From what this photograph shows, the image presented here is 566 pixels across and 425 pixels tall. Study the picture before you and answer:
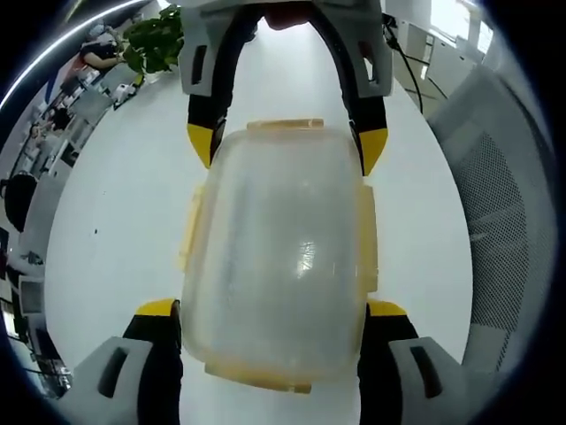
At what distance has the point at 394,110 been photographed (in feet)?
0.736

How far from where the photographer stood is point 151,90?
44.0cm

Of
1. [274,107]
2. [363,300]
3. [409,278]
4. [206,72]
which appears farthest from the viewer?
[274,107]

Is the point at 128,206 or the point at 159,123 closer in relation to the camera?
the point at 128,206

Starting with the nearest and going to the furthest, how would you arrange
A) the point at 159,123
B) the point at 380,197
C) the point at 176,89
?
the point at 380,197 → the point at 159,123 → the point at 176,89

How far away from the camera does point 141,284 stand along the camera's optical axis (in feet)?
0.592

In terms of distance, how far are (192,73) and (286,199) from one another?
117mm

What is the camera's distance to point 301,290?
0.396 feet

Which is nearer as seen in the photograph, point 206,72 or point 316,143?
point 206,72

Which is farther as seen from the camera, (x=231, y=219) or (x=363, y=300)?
(x=231, y=219)

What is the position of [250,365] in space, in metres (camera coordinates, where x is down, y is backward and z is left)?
(0.105, -0.099, 0.020)

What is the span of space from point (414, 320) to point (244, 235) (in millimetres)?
181

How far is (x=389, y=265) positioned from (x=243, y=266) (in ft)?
0.434

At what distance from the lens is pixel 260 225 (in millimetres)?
145

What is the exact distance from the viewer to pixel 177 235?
197 millimetres

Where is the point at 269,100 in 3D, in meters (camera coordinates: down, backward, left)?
(-0.184, -0.264, 0.017)

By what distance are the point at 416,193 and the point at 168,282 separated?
0.300 m

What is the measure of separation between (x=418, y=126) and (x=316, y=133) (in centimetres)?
19.5

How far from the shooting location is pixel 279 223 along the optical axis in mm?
143

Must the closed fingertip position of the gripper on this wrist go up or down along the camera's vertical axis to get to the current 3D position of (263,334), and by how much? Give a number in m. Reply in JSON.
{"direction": "down", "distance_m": 0.032}

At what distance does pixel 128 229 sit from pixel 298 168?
26.0 centimetres

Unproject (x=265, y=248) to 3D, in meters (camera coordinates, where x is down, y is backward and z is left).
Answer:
(0.025, -0.137, 0.011)

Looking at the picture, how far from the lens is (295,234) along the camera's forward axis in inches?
5.44

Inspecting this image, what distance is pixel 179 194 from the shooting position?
8.63 inches

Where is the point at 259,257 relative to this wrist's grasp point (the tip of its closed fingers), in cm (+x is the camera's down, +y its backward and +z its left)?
(-1.9, -1.1, 1.2)

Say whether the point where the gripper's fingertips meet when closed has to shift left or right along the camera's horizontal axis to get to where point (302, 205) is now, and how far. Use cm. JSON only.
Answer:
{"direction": "right", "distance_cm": 2.0}

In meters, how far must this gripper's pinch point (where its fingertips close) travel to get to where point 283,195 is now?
0.071
